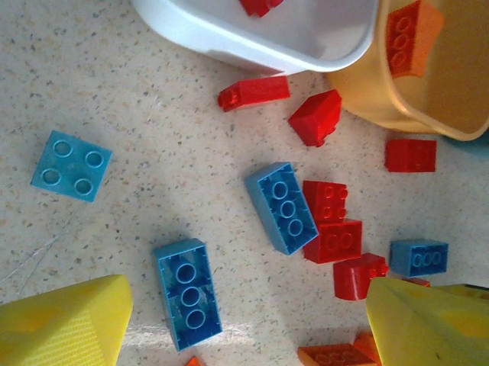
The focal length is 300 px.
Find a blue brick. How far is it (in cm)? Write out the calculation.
Location: (188, 293)
Opposite edges: (178, 241), (198, 343)
Apparent size = √((198 - 178)² + (343 - 241)²) = 104 px
Actual size ≈ 6.8 cm
Depth = focal length · actual size / apparent size = 300 · 6.8 / 104 = 19.6 cm
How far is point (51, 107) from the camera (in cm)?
17.0
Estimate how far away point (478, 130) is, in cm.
25.1
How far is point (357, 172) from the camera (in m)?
0.280
